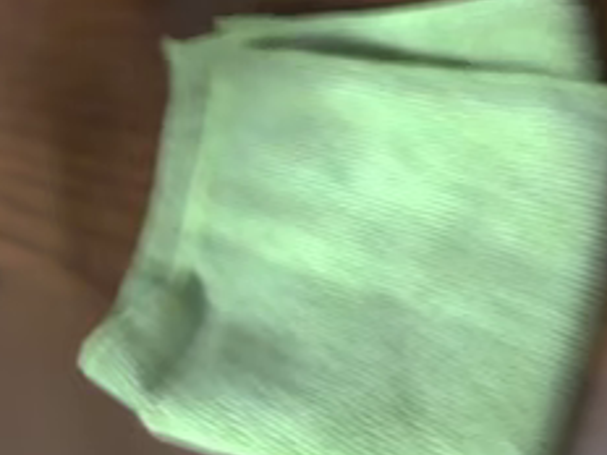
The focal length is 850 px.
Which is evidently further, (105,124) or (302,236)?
(105,124)

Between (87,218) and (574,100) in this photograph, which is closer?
(574,100)

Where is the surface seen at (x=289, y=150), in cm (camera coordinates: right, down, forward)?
(-0.5, -2.5, 28.2)

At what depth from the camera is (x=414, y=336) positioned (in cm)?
25.3

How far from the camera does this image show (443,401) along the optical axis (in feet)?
0.80

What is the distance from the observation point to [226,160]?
29.6cm

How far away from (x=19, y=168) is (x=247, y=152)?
0.480 ft

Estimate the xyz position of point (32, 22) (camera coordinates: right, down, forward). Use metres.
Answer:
(-0.126, -0.095, 0.398)

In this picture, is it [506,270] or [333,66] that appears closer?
[506,270]

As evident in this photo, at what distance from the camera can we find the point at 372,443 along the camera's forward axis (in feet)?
0.81

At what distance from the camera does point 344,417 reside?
25.4 cm

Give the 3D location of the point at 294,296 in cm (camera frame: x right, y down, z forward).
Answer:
(-0.3, 2.3, 27.7)

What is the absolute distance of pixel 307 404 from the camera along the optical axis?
26.1 centimetres

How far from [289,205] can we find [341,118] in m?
0.03

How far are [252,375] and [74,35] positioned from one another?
0.19 meters

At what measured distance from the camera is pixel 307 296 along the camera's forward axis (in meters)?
0.28

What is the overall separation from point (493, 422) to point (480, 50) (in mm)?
108

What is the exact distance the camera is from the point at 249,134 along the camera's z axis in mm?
290

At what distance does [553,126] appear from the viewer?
24.0 cm

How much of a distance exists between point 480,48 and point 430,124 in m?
0.03

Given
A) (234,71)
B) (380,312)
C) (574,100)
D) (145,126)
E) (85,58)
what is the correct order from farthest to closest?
1. (85,58)
2. (145,126)
3. (234,71)
4. (380,312)
5. (574,100)

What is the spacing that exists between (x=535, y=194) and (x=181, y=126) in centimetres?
13.4

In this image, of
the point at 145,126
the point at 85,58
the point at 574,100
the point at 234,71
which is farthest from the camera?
the point at 85,58
